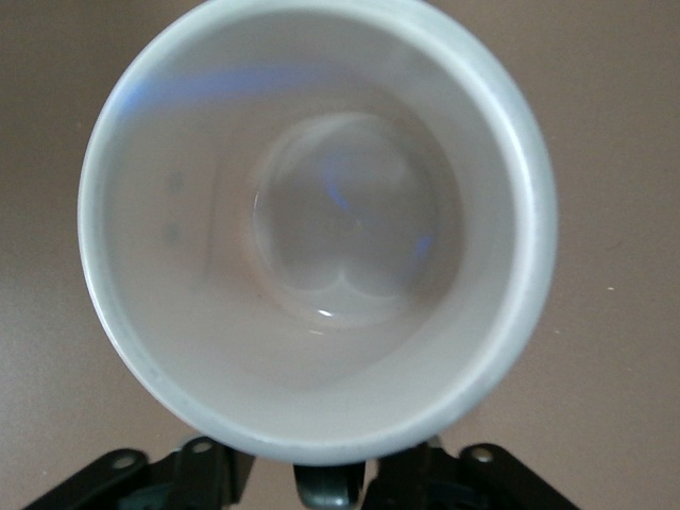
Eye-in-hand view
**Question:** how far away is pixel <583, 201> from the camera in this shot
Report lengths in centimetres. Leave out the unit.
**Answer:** 15.4

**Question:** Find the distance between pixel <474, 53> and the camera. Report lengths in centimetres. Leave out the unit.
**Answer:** 7.9

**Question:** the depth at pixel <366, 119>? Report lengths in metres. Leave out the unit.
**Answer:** 0.158

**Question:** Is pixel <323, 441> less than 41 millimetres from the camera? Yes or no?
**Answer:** No

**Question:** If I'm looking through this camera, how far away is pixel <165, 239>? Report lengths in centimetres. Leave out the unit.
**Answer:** 10.3

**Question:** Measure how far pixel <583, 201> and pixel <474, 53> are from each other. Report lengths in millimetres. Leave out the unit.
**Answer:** 101

